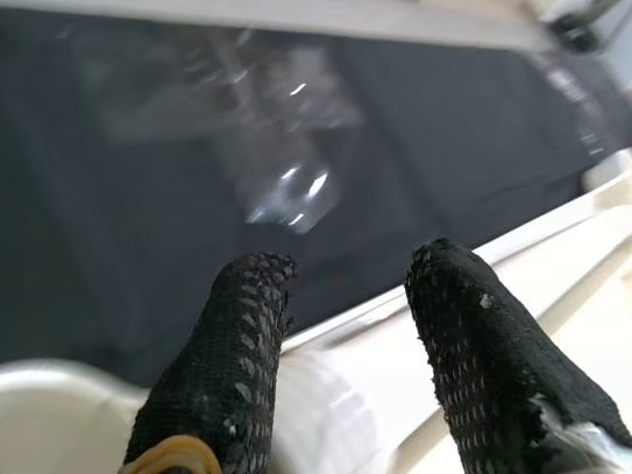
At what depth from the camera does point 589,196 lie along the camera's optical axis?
0.345m

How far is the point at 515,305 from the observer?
7.3 centimetres

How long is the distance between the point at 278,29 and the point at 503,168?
17.7cm

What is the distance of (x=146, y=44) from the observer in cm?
18.8

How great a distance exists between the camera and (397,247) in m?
0.220

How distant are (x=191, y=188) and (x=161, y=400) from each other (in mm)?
119

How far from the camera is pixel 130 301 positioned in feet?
0.458

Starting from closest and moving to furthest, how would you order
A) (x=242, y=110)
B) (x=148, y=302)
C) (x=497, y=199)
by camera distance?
(x=148, y=302), (x=242, y=110), (x=497, y=199)

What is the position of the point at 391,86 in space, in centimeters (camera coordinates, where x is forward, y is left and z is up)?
(28.7, -4.6, 9.2)

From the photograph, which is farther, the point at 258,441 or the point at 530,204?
the point at 530,204

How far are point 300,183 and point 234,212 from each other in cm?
3.9

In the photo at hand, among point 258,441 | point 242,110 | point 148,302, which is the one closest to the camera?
point 258,441

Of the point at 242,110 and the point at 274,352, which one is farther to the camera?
the point at 242,110

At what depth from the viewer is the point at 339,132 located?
23.5 centimetres

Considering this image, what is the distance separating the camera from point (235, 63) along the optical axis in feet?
0.699

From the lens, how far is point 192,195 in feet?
0.553

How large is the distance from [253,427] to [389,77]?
0.265 meters

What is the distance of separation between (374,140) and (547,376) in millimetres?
202

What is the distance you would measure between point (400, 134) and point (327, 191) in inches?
3.22

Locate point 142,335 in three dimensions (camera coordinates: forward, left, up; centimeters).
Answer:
(13.6, 5.1, -2.9)

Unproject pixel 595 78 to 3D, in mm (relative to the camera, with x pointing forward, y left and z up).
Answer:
(570, -337, 191)

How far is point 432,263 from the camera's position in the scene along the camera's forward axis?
0.090 metres

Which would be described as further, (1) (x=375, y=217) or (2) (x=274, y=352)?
(1) (x=375, y=217)
